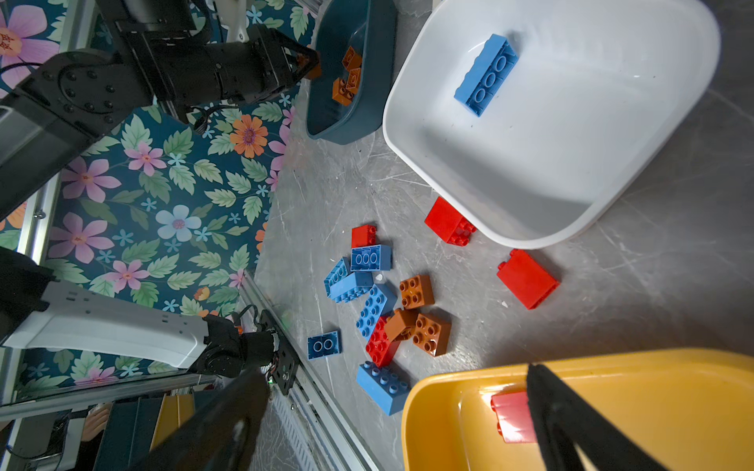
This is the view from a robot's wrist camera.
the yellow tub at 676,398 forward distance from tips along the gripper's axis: 37 millimetres
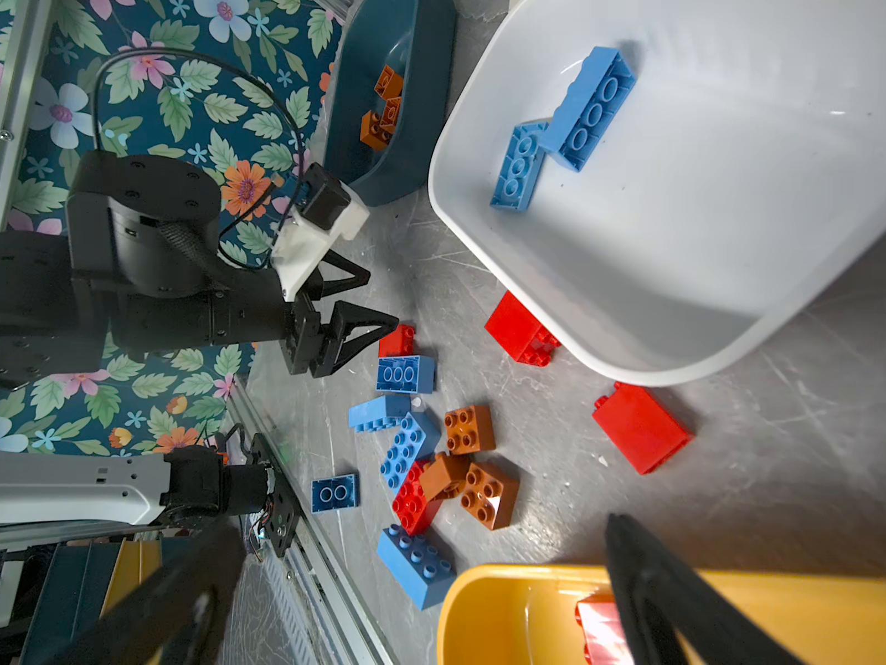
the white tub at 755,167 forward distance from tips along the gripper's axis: 144 millimetres
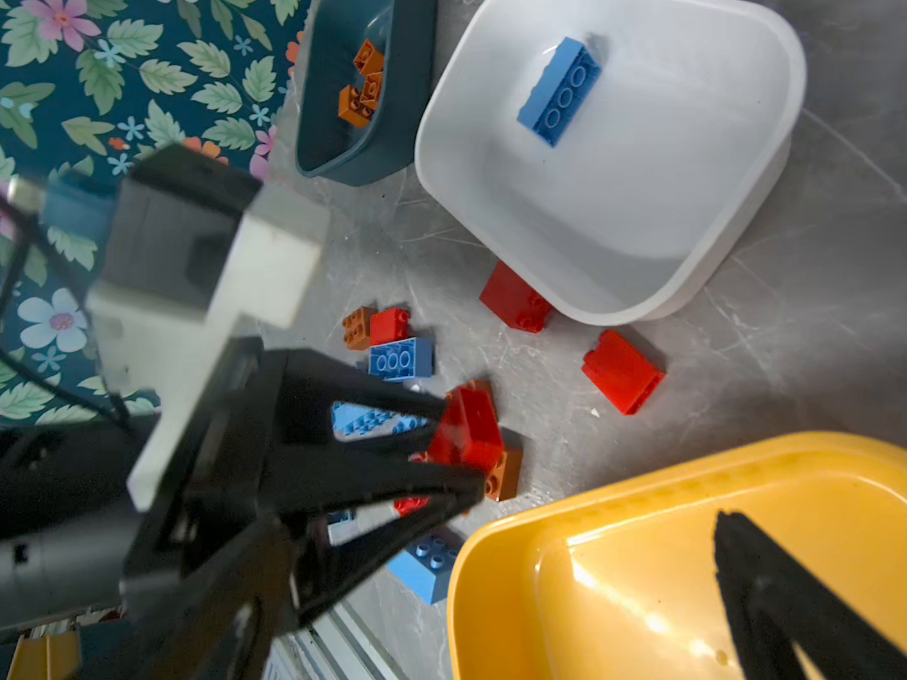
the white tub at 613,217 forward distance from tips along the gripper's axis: 220 millimetres
